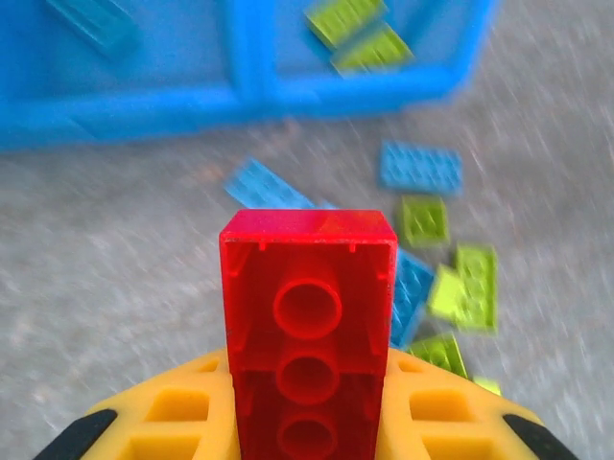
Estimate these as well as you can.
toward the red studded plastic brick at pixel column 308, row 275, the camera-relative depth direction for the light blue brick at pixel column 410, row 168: closer
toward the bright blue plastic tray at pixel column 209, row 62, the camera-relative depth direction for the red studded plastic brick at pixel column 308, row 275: farther
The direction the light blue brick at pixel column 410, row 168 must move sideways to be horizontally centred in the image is left.
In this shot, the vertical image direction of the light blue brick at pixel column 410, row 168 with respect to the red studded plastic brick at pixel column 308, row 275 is up.
